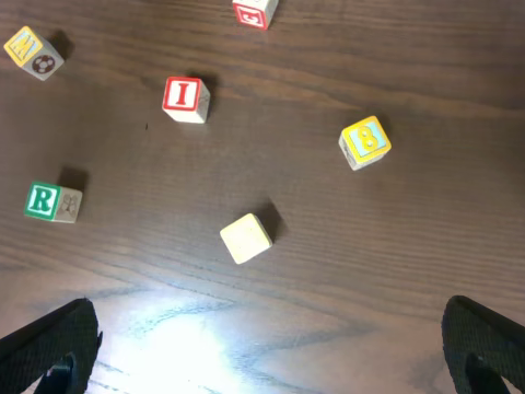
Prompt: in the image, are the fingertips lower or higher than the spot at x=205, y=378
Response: higher

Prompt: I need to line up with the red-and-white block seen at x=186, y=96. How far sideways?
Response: 6.7 cm to the left

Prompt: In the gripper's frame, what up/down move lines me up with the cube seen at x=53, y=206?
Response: 6.1 cm down

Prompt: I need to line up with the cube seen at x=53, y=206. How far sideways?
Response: 18.0 cm to the left

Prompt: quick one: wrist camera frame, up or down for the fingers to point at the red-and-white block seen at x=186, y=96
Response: up

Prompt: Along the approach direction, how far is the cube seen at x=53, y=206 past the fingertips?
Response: 19.5 cm

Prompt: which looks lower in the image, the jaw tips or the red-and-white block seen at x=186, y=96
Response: the jaw tips

